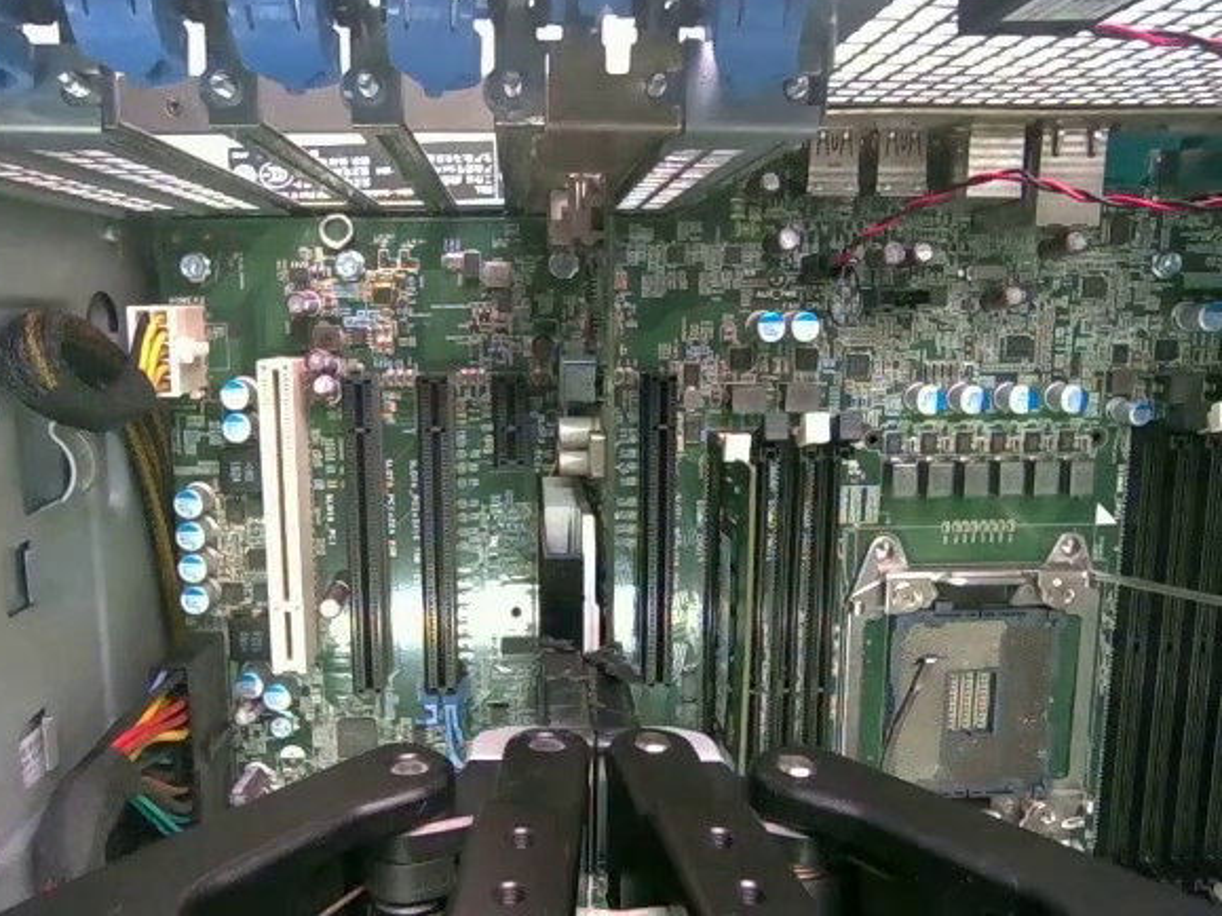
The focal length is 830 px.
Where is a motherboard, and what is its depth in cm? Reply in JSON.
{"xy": [811, 467], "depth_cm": 23.4}
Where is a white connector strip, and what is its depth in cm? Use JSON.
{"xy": [281, 383], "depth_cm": 21.8}
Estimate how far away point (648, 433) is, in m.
0.23
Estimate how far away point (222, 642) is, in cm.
23.5
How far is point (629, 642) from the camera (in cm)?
23.9
